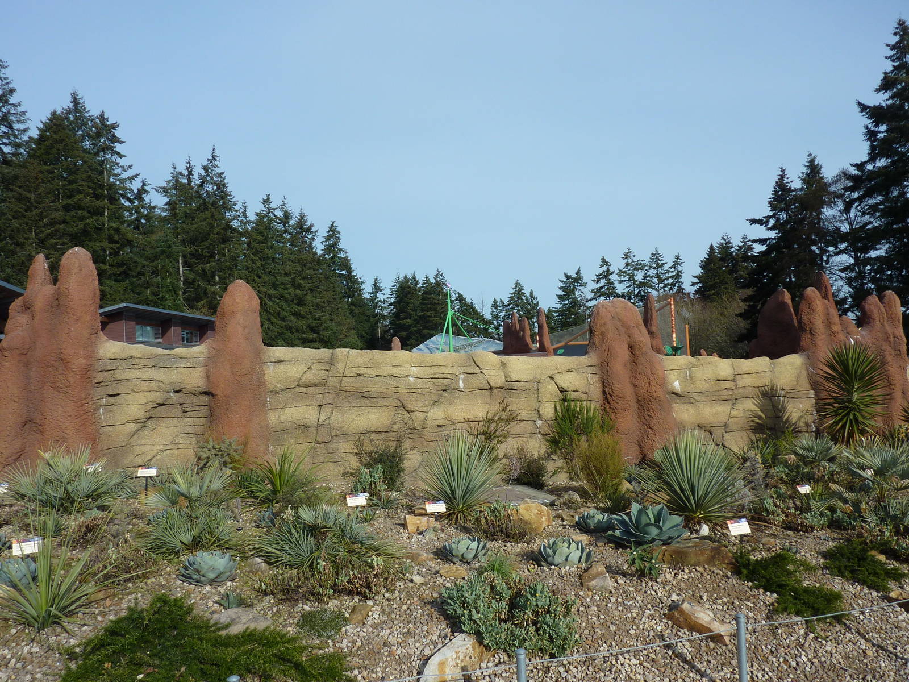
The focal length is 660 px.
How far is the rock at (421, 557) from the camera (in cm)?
462.0
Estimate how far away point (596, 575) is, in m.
3.895
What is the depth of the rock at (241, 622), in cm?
322.0
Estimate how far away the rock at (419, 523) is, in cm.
490.0
